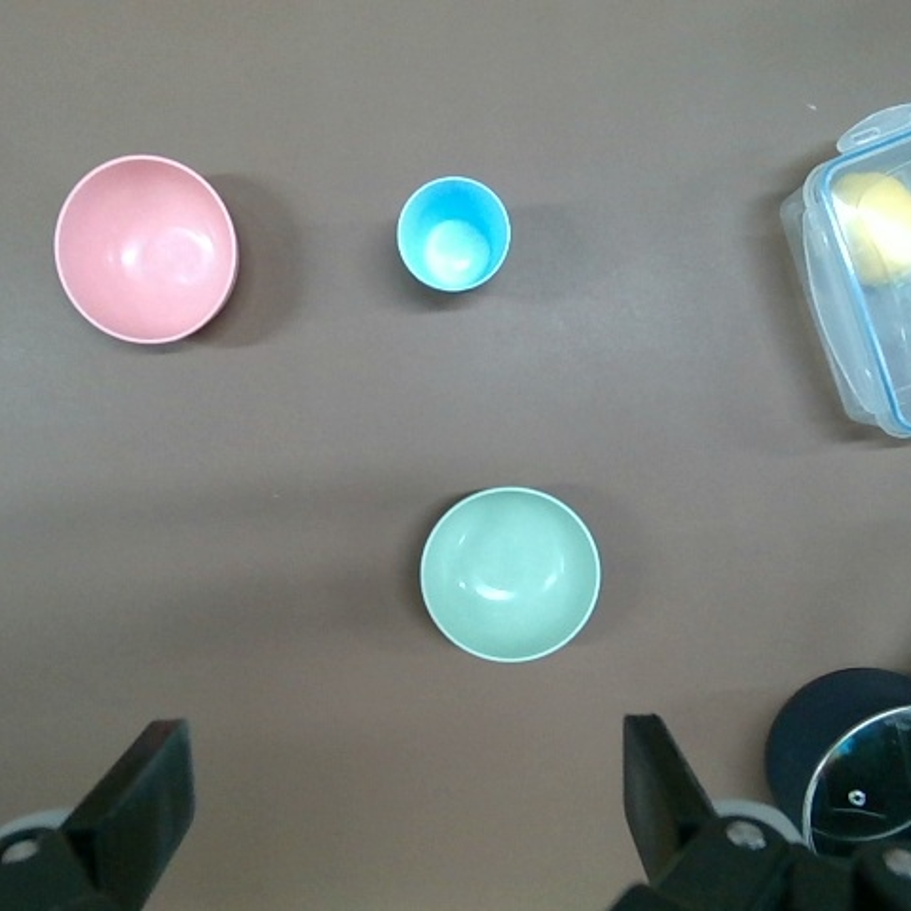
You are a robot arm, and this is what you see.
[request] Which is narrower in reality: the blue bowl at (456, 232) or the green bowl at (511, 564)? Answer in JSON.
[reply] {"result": "blue bowl"}
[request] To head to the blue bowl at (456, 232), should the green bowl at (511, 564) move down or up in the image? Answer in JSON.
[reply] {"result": "up"}
